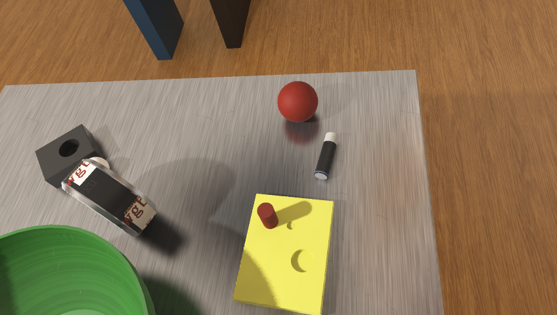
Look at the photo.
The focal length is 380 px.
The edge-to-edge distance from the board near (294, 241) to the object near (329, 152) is 0.026 m.
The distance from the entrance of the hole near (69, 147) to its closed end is 0.014 m.
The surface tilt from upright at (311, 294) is 90 degrees.
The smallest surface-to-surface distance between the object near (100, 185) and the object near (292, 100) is 0.160 m.
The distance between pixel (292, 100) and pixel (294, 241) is 0.144 m.
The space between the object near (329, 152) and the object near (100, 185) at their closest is 0.158 m.
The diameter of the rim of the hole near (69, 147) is 0.025 m.
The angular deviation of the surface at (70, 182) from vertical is 75 degrees.
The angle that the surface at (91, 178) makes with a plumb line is 82 degrees.
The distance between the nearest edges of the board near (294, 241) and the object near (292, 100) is 0.087 m.
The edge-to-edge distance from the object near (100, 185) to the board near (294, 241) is 0.091 m.
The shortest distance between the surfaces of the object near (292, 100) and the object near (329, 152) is 0.026 m.
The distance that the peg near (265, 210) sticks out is 0.027 m.
